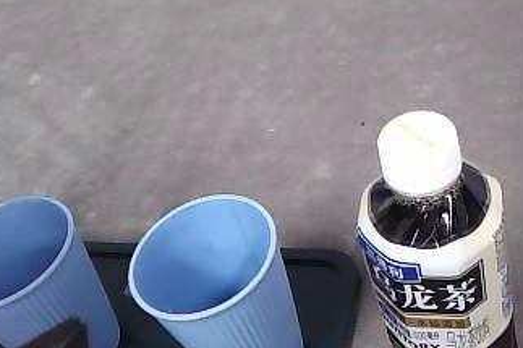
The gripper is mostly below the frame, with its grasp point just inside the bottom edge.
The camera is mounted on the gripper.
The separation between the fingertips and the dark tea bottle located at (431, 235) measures 0.16 metres.
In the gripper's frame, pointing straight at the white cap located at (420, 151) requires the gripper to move down.
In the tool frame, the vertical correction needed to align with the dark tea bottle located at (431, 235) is 0.05 metres down.
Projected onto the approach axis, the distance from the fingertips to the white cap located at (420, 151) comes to 0.15 metres.
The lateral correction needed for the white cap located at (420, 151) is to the right.
